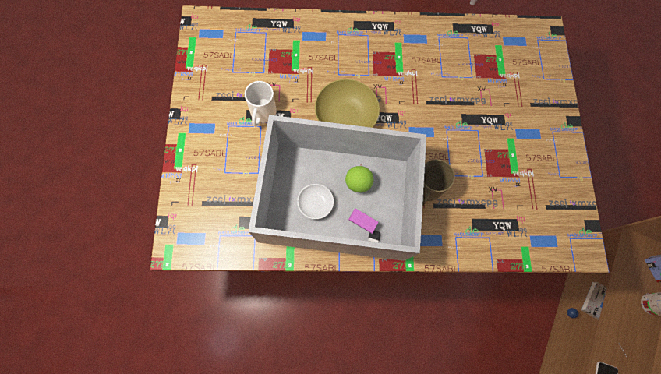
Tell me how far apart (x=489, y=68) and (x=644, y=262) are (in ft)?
3.197

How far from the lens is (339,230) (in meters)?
1.117

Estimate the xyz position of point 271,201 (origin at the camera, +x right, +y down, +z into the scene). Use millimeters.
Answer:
(-164, 40, 1133)

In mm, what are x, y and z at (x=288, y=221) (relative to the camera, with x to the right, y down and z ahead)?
(-115, 96, 1119)

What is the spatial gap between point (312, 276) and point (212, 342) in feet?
1.583

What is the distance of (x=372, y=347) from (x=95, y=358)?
1115 mm

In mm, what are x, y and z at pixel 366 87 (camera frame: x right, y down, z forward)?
(106, -291, 1188)

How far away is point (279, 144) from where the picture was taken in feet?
3.855

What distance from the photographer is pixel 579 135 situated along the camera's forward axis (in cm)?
122.8

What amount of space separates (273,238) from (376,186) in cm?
34.1

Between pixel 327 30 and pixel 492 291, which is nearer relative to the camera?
pixel 327 30

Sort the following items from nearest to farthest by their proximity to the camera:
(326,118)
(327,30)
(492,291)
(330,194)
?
(330,194), (326,118), (327,30), (492,291)

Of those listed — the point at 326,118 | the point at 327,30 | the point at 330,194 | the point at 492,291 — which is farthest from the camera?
the point at 492,291

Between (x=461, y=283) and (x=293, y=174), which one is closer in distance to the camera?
(x=293, y=174)

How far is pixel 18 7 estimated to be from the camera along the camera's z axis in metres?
2.061

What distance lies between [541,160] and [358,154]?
542 millimetres

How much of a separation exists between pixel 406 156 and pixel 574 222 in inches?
20.17

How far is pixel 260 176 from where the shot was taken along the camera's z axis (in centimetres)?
97.8

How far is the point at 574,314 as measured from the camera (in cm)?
169.2

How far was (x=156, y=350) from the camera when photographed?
1639 millimetres

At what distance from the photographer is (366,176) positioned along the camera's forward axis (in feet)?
3.561

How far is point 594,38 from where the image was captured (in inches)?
84.28
